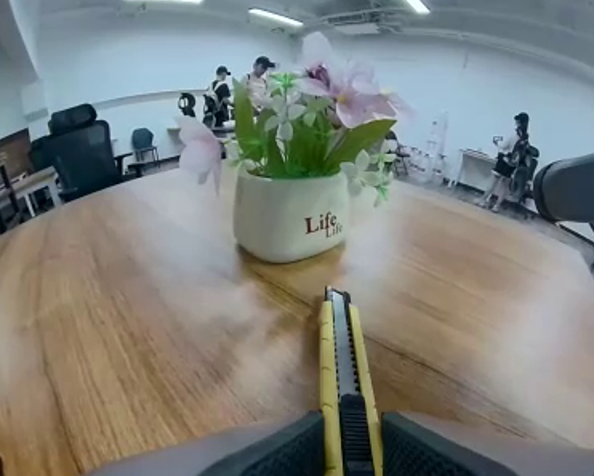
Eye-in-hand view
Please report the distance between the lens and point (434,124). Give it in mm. 4206mm
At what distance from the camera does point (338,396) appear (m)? 0.096m
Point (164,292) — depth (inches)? 8.0in
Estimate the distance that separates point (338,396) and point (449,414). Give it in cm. 6.9cm
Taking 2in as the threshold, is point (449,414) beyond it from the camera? Yes
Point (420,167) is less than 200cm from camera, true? No
